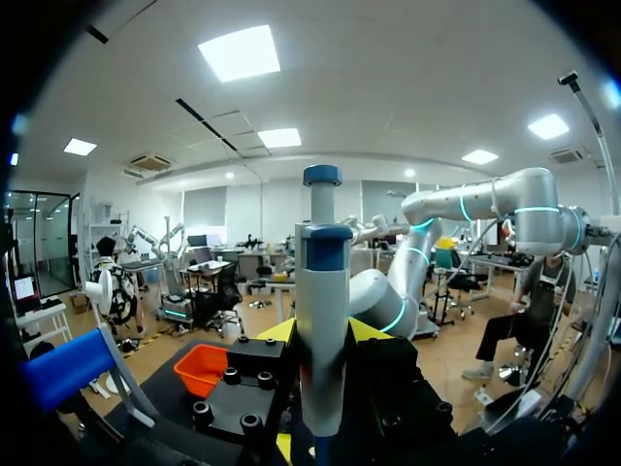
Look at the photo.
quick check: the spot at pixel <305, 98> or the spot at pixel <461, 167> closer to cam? The spot at pixel <305, 98>
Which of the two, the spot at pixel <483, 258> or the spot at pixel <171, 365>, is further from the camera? The spot at pixel <483, 258>
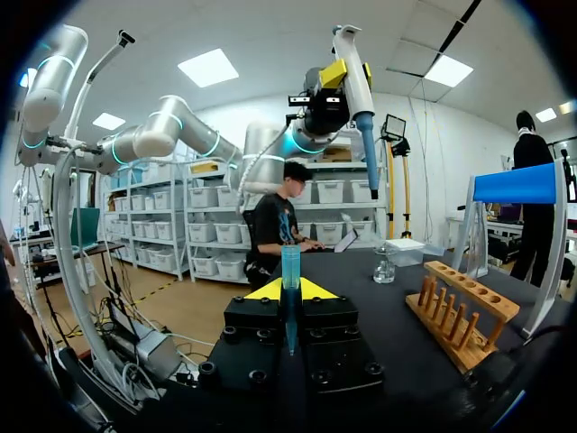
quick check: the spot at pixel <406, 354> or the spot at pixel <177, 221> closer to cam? The spot at pixel <406, 354>
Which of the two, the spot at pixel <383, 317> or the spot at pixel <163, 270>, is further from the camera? The spot at pixel <163, 270>
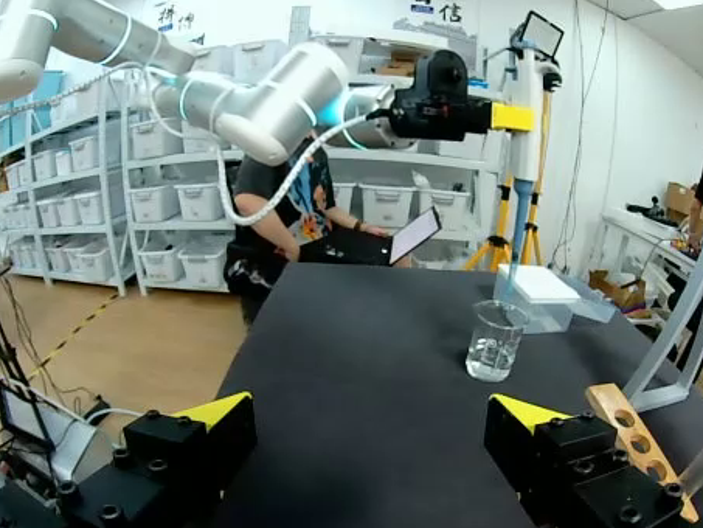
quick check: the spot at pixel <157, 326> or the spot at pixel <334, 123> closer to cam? The spot at pixel <334, 123>
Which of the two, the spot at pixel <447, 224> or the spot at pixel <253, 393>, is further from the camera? The spot at pixel <447, 224>
